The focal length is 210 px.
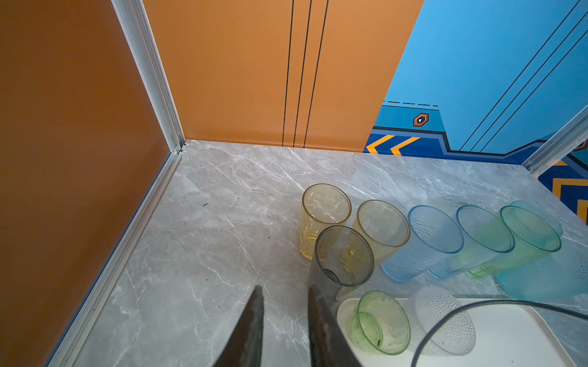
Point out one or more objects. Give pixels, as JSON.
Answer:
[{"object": "green glass", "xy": [380, 320]}, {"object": "clear dimpled glass", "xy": [439, 314]}]

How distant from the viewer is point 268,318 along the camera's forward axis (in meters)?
0.35

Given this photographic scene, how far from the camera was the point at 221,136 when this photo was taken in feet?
2.20

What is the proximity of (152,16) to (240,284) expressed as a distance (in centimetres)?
57.2

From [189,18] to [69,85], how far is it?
0.27 meters

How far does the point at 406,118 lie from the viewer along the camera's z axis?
2.038ft

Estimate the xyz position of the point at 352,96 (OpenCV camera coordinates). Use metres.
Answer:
(0.184, -0.218, 0.579)

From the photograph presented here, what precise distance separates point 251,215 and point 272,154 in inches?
8.42

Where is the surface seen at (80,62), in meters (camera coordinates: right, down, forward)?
(-0.350, -0.186, 0.349)

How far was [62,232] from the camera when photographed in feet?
1.10

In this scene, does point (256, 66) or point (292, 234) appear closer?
point (292, 234)

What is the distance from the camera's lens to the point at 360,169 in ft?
2.04

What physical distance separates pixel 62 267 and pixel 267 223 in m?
0.35

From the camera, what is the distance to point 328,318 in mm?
72

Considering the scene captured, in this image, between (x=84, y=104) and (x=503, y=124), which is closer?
(x=84, y=104)

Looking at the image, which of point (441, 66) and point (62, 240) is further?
point (441, 66)

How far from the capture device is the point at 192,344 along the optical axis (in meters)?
0.32

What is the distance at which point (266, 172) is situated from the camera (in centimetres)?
58.2
